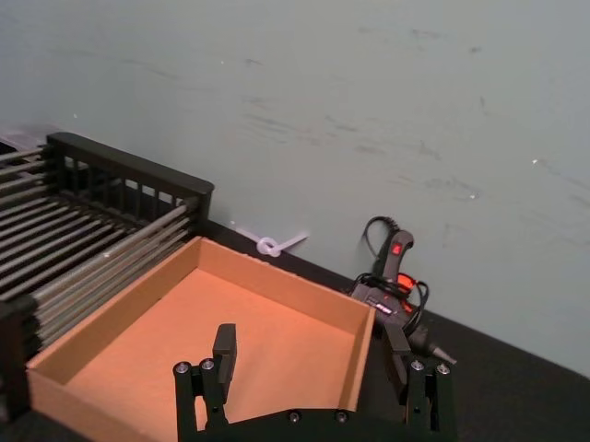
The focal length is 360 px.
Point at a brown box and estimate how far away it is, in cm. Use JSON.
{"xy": [103, 381], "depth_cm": 26.5}
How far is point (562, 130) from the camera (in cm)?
32.4
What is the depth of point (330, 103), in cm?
39.6
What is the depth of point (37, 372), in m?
0.222
